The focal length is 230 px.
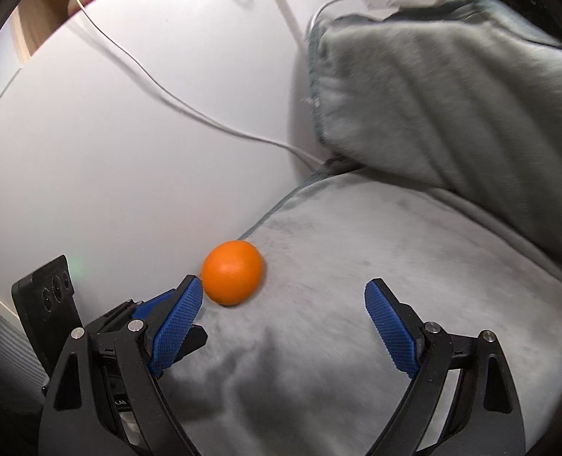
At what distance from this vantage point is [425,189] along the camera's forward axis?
231mm

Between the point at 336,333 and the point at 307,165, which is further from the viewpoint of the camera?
the point at 307,165

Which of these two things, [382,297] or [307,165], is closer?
[382,297]

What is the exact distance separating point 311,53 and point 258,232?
25.0 cm

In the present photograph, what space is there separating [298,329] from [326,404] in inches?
3.10

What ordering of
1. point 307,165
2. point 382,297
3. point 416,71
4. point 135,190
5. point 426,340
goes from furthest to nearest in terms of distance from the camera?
1. point 307,165
2. point 135,190
3. point 416,71
4. point 382,297
5. point 426,340

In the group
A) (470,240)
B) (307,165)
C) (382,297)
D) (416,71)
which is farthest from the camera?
(307,165)

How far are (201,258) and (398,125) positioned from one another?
12.22 inches

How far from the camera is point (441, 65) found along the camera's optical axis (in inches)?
4.43

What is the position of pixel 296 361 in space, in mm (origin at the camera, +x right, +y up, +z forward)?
(14, -121, 179)

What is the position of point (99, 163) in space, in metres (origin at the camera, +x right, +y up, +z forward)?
(-0.200, 0.068, 0.182)

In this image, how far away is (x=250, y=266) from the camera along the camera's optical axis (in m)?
0.236

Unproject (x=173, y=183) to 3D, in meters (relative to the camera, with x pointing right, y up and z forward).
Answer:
(-0.129, 0.052, 0.245)

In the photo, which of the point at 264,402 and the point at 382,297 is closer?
the point at 382,297

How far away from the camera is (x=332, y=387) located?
15.1 centimetres

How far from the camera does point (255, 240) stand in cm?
30.4

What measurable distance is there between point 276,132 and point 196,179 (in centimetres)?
12.3

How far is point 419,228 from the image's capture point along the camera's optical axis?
211mm

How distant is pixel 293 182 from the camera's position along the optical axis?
341 millimetres

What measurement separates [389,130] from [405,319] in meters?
0.218

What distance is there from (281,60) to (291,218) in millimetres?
216

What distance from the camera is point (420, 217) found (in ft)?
0.714

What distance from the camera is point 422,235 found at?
0.204m
